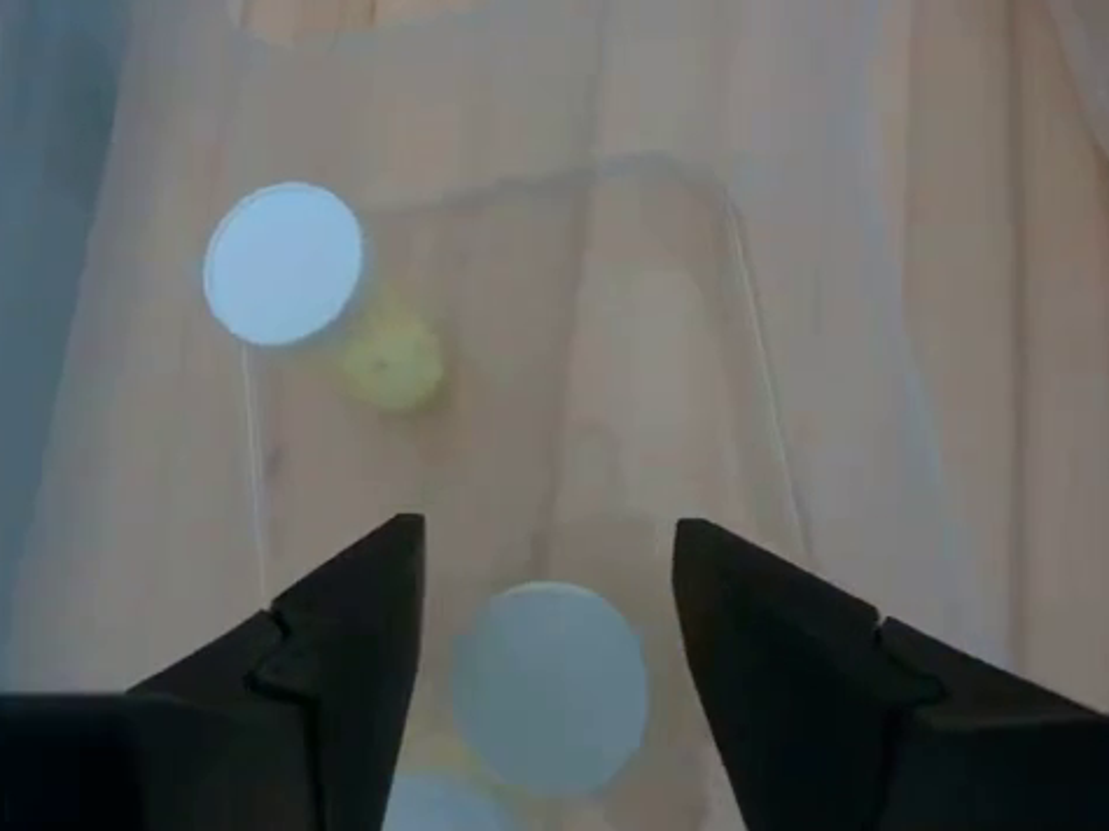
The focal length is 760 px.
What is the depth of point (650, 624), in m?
0.149
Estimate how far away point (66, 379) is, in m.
0.173
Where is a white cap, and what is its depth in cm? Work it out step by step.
Position in the image: (286, 255)
Opposite edges: (224, 324), (344, 203)
Apparent size = sqrt((344 - 224)^2 + (324 - 203)^2) = 170 px
Real size: about 2.3 cm
Depth = focal length * real size / apparent size = 760 * 2.3 / 170 = 10.3 cm
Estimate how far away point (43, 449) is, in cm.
17.2
